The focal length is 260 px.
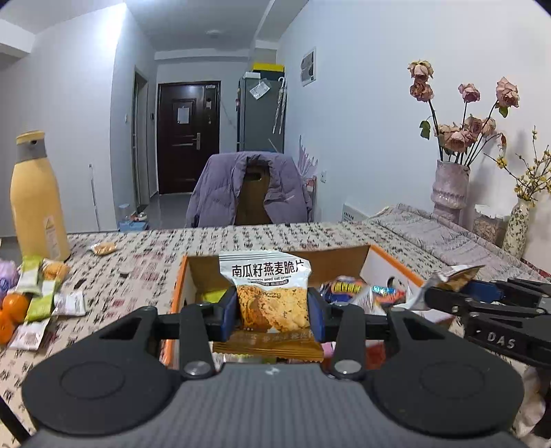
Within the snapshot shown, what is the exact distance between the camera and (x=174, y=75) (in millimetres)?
3809

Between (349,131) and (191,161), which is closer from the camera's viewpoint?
(349,131)

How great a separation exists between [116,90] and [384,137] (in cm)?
267.8

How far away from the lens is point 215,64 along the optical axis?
3909 mm

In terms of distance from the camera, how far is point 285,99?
288.0cm

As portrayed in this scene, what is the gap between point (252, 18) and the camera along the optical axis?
2561 mm

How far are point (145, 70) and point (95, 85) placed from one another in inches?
59.87

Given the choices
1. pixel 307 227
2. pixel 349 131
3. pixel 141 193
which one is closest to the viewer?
pixel 307 227

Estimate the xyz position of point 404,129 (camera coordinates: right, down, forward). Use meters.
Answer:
(0.636, -0.486, 1.063)

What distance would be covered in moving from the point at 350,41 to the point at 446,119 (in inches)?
40.70

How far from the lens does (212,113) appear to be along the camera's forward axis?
430.1cm

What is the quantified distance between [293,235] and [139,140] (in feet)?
12.054

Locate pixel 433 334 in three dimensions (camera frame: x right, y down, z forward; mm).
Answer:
(56, 37, 72)

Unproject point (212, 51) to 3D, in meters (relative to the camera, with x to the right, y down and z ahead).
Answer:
(-1.068, -3.127, 3.630)

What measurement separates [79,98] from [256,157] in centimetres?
232.3

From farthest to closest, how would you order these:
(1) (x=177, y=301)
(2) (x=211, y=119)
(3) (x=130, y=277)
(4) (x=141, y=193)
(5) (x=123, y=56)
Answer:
(2) (x=211, y=119), (4) (x=141, y=193), (5) (x=123, y=56), (3) (x=130, y=277), (1) (x=177, y=301)

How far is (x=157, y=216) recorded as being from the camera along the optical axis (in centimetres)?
320.6

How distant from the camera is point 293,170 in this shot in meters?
1.305

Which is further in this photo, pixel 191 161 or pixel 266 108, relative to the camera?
pixel 191 161

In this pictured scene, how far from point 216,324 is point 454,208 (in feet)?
2.833

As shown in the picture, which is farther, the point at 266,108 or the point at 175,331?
the point at 266,108

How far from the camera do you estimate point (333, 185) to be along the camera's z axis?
1.880 m

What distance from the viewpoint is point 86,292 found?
37.1cm
